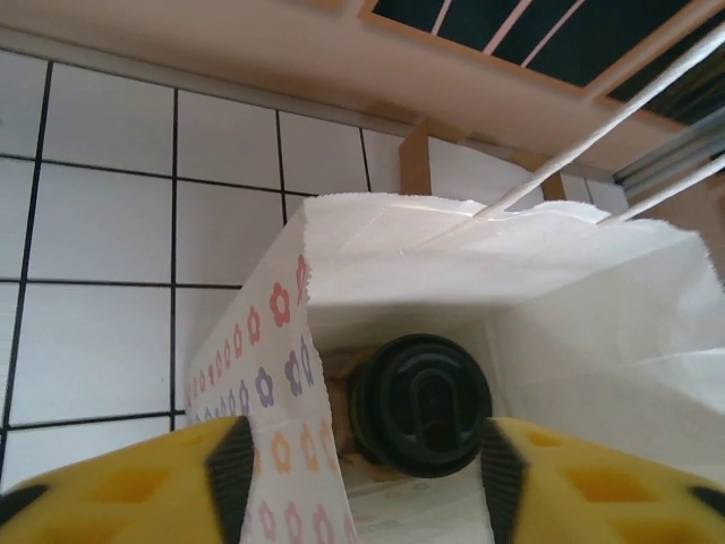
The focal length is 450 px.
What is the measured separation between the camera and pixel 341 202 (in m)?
0.134

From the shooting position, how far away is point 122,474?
0.071m

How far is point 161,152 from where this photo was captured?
0.397 metres

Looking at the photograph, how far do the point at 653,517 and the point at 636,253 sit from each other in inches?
8.49

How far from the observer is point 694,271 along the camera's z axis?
22.5 cm

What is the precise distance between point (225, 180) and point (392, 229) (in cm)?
29.6

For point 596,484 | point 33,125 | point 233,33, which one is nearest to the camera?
point 596,484

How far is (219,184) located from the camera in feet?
1.351

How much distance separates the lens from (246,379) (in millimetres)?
179

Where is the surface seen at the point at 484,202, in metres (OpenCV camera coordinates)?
(0.145, -0.085, 0.524)

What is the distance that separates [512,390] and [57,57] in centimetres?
46.9

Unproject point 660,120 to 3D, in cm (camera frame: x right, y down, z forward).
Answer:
(44.4, -22.7, 65.5)

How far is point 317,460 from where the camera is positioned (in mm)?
126

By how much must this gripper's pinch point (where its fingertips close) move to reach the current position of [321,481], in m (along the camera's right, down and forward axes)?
(-0.012, 0.024, 0.032)

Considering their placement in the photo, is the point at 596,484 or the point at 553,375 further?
the point at 553,375

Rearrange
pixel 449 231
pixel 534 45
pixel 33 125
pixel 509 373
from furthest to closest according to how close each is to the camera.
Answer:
pixel 534 45
pixel 33 125
pixel 509 373
pixel 449 231

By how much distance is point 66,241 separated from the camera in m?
0.338

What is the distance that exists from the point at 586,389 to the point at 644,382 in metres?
0.038

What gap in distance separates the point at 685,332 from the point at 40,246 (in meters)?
0.421

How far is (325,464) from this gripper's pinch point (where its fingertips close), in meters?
0.035

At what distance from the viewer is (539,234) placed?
199 mm

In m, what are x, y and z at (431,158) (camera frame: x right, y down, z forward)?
(0.079, -0.131, 0.503)

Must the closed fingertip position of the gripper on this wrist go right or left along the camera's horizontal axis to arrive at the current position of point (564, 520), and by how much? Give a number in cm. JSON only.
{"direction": "right", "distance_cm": 2.5}

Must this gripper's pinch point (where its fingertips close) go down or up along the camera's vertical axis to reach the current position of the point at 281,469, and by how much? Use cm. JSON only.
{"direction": "down", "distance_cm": 3.2}

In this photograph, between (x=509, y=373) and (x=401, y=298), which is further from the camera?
(x=509, y=373)

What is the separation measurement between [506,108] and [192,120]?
0.389 metres

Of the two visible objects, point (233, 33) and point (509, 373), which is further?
point (233, 33)
